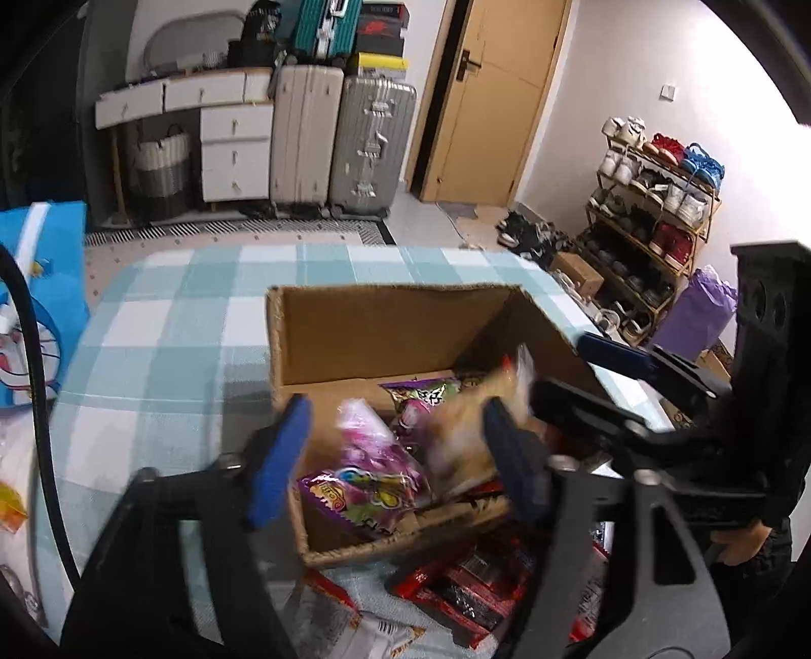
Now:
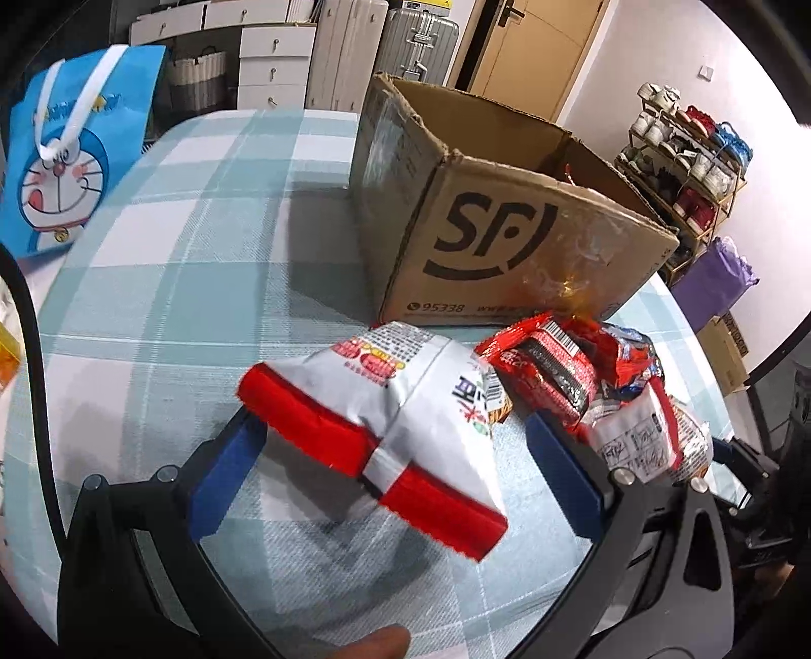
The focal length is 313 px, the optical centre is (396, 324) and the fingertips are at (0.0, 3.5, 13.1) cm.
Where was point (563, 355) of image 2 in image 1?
[480, 589]
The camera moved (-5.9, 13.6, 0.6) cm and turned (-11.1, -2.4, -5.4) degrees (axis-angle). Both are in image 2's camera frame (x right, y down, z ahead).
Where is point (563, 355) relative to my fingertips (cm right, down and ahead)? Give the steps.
Same point in image 1: (480, 589)
Lens distortion: too large to triangulate
Estimated depth ≈ 18.1 cm
Right of the camera ≈ 10.7 cm
Down from the camera ≈ 2.0 cm
Offset = (right, down, depth) - fingertips = (10.7, 2.0, 18.1) - (0.0, 3.5, 13.1) = (10.7, -1.5, 5.0) cm
Between the fingers? no
